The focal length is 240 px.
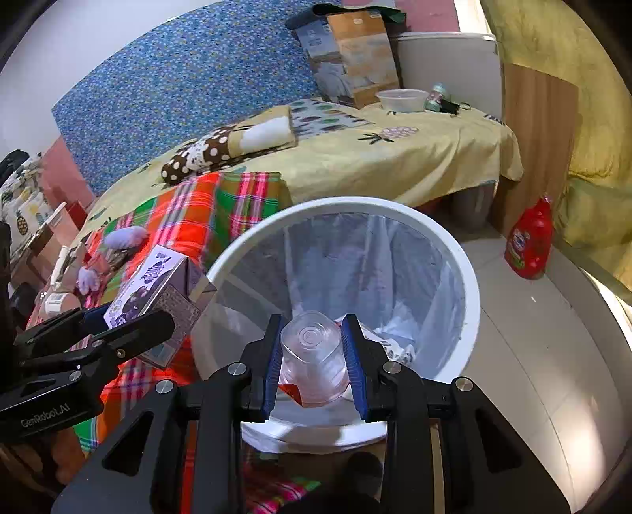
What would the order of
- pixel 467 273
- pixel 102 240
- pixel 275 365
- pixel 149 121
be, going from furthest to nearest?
pixel 149 121
pixel 102 240
pixel 467 273
pixel 275 365

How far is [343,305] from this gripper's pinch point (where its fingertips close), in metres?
0.203

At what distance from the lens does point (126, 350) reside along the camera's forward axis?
90 millimetres

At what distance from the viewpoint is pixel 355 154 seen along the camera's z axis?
54.4cm

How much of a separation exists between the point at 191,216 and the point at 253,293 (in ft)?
0.553

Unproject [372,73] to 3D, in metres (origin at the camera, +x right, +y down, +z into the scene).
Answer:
(0.292, -0.877, 0.848)

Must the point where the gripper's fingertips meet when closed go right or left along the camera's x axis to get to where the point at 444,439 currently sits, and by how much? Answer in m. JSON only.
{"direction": "right", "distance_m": 0.042}

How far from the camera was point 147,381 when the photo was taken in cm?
15.2

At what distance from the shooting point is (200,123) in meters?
1.141

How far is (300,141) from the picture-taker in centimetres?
70.3

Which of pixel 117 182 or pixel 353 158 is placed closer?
pixel 353 158

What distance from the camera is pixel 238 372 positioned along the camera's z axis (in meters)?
0.075

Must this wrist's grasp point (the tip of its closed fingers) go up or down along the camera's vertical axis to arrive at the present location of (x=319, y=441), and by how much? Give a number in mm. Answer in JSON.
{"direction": "down", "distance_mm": 62}

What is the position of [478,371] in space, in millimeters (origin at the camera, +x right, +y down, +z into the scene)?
(467, 299, 500)

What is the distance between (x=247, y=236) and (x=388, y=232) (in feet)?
0.507

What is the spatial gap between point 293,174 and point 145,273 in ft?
1.492

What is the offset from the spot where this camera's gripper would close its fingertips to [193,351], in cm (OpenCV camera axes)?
(-9.3, 3.4, 3.9)

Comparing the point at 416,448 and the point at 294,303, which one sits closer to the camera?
the point at 416,448

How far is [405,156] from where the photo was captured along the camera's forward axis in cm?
53.4

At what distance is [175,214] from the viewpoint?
336mm

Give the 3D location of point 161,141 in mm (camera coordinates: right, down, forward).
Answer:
(-889, -727, 1122)

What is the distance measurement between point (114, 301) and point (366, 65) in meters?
1.215

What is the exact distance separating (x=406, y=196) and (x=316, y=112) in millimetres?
705

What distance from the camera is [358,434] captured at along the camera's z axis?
0.350 feet

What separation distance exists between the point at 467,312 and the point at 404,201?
520 millimetres

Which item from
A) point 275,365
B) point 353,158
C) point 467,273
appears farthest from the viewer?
point 353,158
